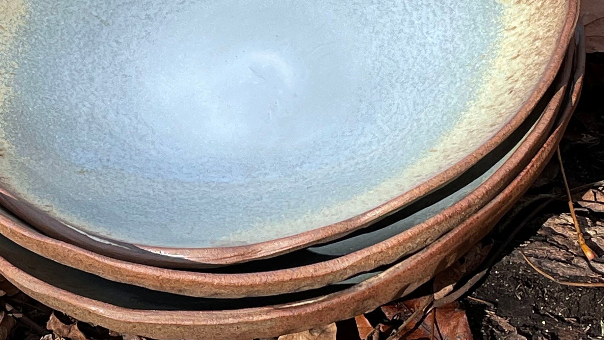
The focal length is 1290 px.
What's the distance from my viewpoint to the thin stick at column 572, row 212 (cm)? about 45.0 centimeters
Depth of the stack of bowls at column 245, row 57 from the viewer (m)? about 0.441 meters
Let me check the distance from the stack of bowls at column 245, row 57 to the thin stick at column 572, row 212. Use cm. about 12.6 centimeters
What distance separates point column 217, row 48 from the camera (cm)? about 44.4 centimeters
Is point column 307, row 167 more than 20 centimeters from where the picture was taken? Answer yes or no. yes
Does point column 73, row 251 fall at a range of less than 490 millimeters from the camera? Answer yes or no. yes
